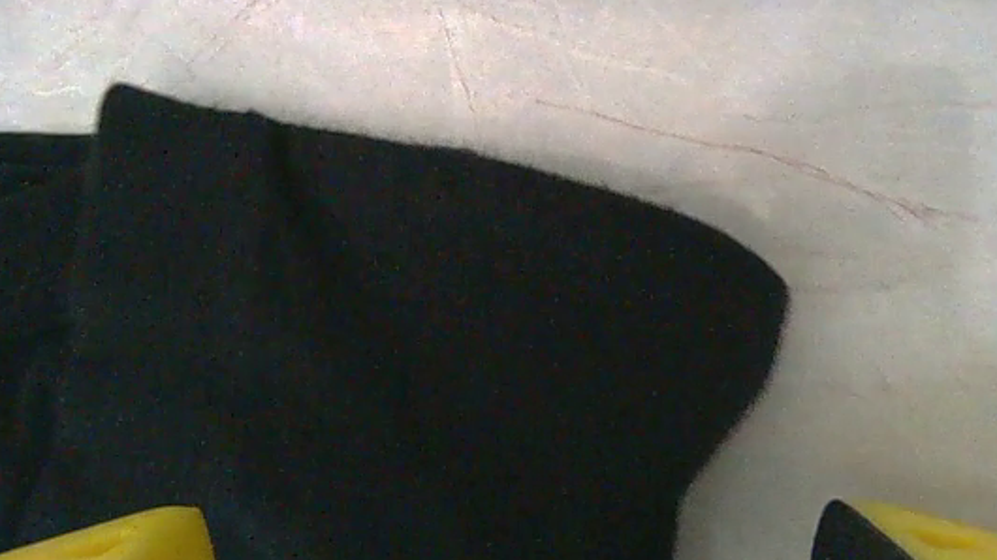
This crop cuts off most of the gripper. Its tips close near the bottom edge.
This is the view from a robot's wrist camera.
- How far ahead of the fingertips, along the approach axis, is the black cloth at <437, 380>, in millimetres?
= 24
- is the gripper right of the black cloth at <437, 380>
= Yep
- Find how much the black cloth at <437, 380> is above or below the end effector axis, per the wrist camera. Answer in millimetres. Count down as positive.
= -8
